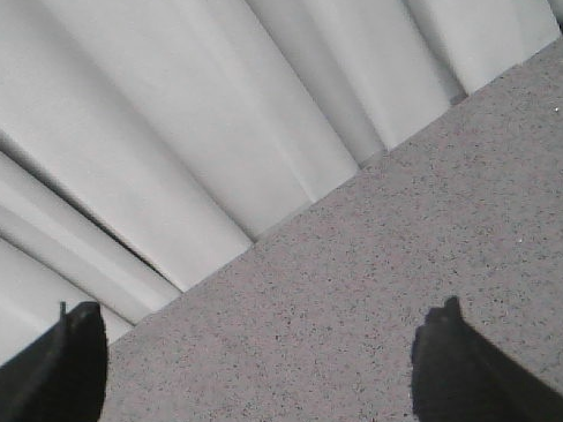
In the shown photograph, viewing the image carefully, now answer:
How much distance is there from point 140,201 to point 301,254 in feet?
0.619

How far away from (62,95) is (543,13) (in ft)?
1.715

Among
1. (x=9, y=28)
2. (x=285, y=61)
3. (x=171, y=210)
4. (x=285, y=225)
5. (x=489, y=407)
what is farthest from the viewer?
(x=285, y=225)

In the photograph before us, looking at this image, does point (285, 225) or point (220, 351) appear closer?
point (220, 351)

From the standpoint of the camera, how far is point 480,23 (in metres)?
0.618

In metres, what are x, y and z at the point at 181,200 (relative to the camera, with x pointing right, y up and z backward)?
(-0.108, 0.012, -0.609)

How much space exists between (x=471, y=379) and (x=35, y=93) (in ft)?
1.587

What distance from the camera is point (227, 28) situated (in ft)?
1.653

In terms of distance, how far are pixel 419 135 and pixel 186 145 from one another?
27.4cm

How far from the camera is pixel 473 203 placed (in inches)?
23.02

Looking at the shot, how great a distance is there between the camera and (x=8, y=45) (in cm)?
46.8

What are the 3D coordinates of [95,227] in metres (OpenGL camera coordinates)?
(-0.194, -0.017, -0.590)

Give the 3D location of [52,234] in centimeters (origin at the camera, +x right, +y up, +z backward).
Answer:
(-22.9, -2.3, -56.5)

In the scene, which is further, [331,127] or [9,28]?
[331,127]

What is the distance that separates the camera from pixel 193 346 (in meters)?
0.635

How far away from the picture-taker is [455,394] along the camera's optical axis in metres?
0.098

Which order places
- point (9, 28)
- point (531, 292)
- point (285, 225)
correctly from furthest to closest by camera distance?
point (285, 225) > point (531, 292) > point (9, 28)

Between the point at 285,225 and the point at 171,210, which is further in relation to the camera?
the point at 285,225

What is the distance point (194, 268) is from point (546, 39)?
0.487 meters

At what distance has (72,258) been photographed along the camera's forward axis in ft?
1.961

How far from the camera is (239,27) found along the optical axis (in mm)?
512

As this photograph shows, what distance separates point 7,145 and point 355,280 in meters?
0.360

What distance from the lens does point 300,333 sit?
0.582 m
